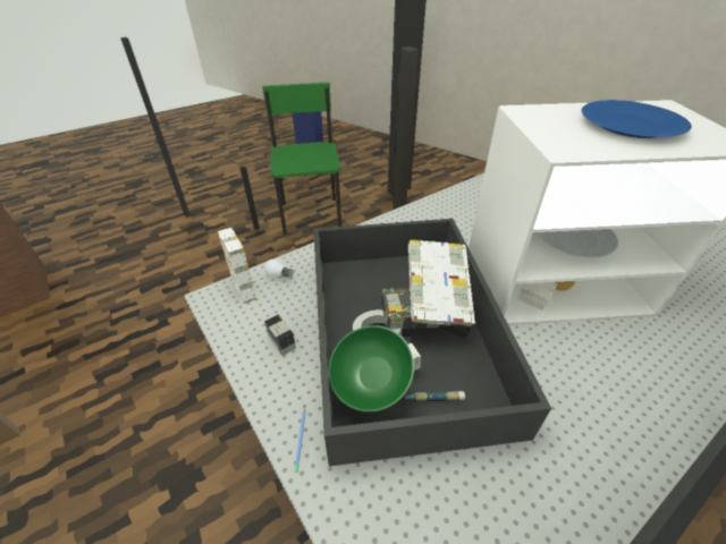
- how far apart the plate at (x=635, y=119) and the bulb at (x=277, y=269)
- About 91.2 centimetres
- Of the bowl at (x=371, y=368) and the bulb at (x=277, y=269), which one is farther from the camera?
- The bulb
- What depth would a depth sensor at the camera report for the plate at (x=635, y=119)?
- About 84.5 centimetres
